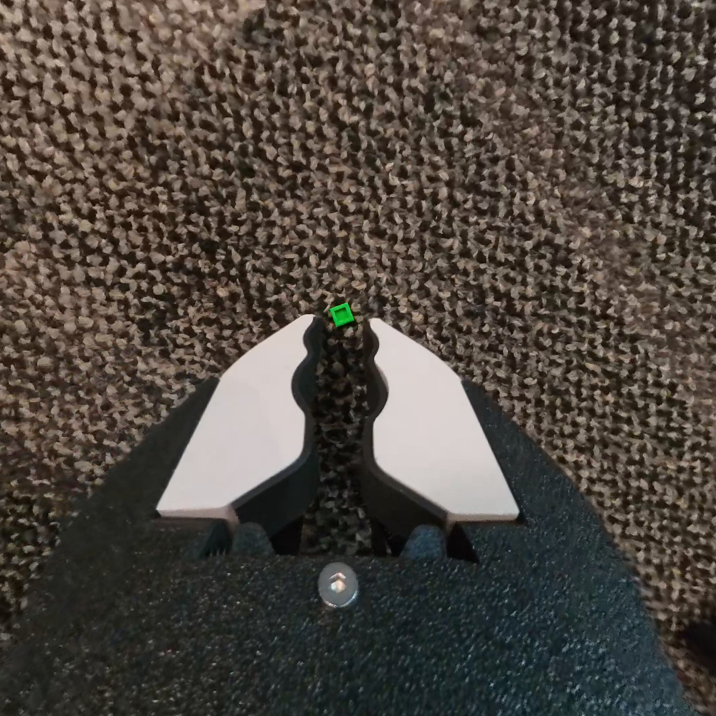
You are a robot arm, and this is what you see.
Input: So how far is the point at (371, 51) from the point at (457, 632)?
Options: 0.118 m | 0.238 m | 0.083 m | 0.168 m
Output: 0.168 m
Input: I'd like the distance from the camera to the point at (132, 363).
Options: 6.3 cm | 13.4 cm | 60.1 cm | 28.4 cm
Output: 13.4 cm
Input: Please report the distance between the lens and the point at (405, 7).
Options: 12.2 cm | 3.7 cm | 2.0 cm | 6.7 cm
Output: 12.2 cm
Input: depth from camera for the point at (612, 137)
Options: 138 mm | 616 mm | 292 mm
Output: 138 mm
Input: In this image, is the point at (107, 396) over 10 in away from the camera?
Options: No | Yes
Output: No
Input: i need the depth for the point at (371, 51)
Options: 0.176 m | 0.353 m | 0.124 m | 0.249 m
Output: 0.124 m
